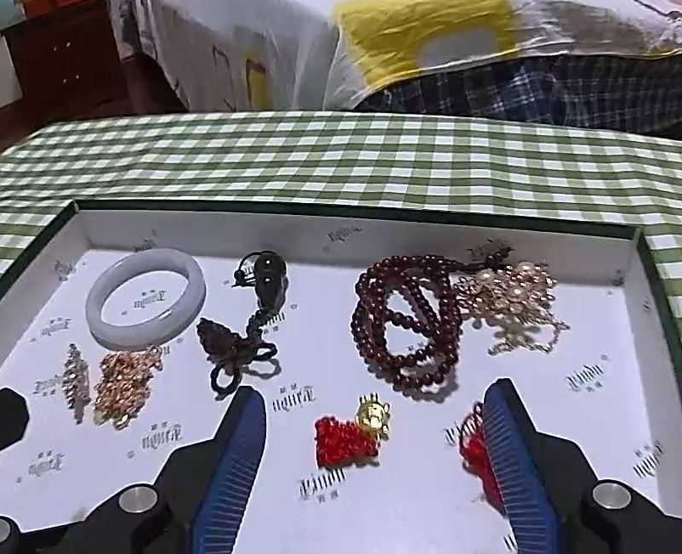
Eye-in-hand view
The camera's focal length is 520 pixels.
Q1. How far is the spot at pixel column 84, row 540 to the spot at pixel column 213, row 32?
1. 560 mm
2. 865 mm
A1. 2

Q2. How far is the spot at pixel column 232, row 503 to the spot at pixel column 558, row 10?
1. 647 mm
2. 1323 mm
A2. 1

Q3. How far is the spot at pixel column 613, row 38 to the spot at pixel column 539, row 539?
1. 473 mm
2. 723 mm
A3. 2

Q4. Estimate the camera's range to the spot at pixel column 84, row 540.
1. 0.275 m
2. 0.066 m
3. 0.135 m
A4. 2

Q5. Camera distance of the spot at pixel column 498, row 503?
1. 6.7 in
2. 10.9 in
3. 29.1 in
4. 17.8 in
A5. 1

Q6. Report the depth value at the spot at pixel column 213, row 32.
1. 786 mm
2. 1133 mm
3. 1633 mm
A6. 1

